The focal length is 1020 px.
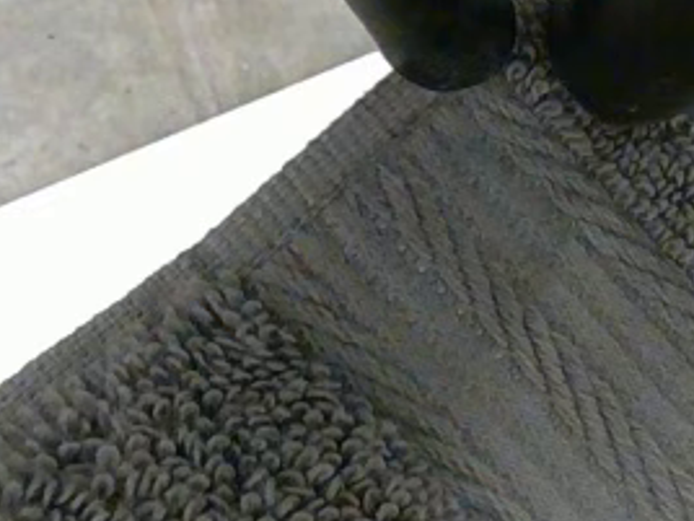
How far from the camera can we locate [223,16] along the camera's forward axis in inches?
27.21

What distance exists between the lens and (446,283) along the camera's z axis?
0.387 ft

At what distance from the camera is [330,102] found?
0.653 metres

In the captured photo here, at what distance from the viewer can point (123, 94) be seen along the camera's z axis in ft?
2.226

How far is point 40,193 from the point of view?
0.665 m

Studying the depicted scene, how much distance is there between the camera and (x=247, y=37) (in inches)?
27.63

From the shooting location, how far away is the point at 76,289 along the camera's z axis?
1.567ft

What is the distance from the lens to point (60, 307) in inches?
18.19

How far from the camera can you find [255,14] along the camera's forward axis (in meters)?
0.699
